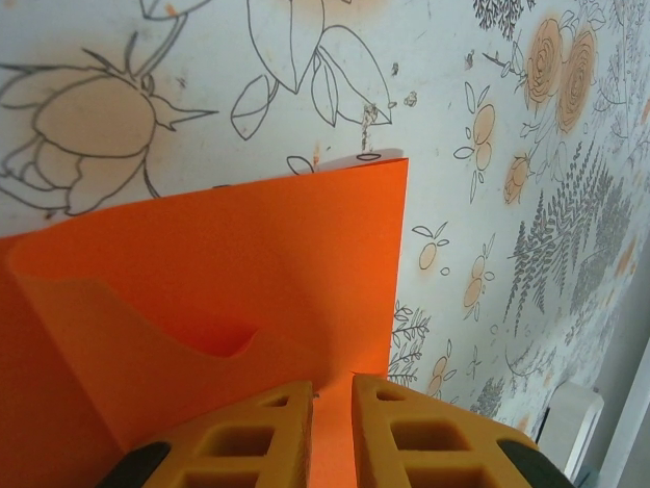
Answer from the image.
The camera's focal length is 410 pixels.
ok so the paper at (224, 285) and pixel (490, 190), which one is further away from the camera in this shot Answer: Pixel (490, 190).
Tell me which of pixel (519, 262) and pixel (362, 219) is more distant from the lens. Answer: Pixel (519, 262).
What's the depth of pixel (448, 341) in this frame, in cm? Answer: 14.7cm.
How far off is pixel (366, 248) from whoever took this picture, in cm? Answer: 9.1cm.
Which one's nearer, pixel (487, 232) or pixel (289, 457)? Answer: Pixel (289, 457).
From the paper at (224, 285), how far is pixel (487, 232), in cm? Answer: 10.7cm.
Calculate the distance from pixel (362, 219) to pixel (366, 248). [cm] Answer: 0.7cm.
